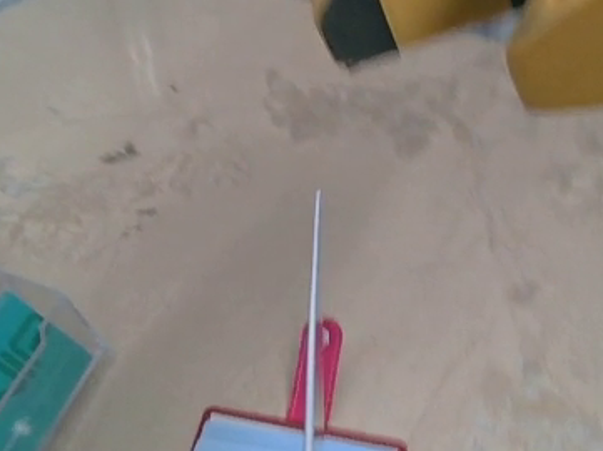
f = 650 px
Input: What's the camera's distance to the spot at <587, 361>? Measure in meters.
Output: 0.359 m, roughly.
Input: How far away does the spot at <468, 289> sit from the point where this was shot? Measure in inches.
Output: The spot at <468, 289> sits about 15.7 in away.
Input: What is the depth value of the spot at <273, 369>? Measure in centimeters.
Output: Depth: 35.5 cm.
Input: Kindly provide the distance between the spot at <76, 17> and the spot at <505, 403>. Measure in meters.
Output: It comes to 0.569 m.
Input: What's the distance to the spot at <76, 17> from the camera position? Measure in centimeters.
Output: The spot at <76, 17> sits about 67.7 cm away.
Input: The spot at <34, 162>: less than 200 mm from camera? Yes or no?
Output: No
